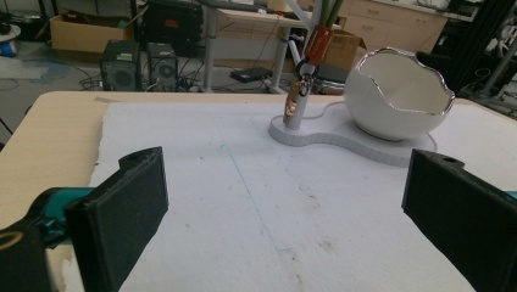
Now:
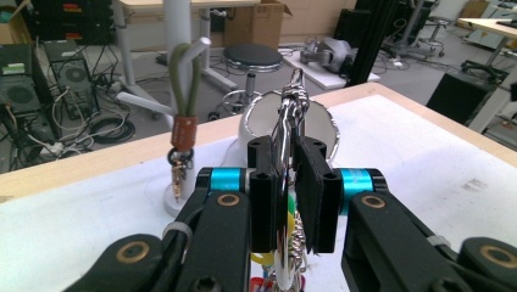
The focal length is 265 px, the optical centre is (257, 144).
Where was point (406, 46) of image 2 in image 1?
[488, 97]
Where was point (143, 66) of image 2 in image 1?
[218, 77]
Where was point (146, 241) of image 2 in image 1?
on the gripper
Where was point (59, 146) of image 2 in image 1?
hidden
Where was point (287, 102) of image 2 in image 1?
moved
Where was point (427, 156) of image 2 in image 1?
out of view
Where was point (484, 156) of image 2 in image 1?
out of view
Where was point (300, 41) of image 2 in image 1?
hidden
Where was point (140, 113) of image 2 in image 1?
hidden
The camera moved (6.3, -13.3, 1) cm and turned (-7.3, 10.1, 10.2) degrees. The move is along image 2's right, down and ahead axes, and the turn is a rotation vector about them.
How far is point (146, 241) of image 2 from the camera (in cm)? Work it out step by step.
Same point in image 1: it moves with the camera, so can't triangulate
Depth by eye ≈ 5.7 cm
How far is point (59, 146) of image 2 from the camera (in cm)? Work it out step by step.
Same point in image 1: hidden, so can't triangulate
Depth by eye ≈ 124.7 cm
